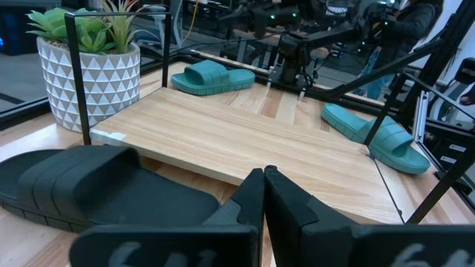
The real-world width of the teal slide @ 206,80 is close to 0.081 meters.
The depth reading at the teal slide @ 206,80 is 0.562 meters.
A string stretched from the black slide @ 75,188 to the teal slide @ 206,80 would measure 0.400 meters.
